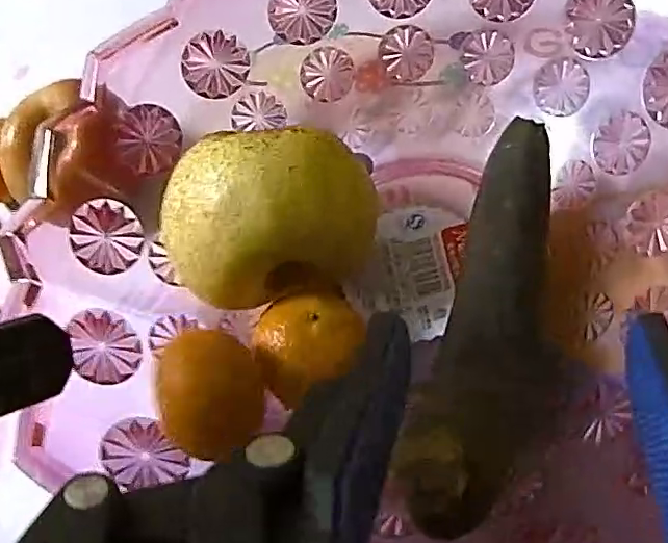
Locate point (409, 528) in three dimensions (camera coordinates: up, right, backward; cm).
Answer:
(-7.4, 1.7, -17.2)

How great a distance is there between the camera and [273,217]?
0.189 metres

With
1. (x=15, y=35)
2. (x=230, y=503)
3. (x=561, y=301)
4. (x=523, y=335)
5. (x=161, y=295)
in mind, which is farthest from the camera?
(x=15, y=35)

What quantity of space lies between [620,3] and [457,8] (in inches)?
2.70

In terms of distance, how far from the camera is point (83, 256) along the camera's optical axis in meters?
0.228

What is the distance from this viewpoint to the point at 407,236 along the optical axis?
0.241m

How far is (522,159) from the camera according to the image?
0.196 meters

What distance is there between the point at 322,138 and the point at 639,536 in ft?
0.487

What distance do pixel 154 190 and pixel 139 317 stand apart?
52 mm

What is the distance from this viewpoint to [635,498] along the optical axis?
0.147 meters

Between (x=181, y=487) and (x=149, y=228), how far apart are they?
170 mm

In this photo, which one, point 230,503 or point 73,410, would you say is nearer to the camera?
point 230,503

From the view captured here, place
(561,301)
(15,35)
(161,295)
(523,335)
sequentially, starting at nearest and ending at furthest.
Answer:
(523,335), (561,301), (161,295), (15,35)

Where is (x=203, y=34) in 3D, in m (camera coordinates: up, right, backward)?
(0.095, -0.059, -0.251)

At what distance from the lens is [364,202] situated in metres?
0.204

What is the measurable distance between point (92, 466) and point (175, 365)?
4.4cm

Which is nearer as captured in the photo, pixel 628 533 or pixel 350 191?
pixel 628 533

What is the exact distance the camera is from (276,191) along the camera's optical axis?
18.9cm

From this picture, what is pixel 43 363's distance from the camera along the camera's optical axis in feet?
0.448

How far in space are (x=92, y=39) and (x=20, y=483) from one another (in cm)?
25.9

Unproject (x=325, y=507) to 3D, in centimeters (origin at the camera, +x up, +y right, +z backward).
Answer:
(-3.0, -0.3, -7.9)

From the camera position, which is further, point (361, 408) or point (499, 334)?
point (499, 334)

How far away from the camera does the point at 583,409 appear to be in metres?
0.185
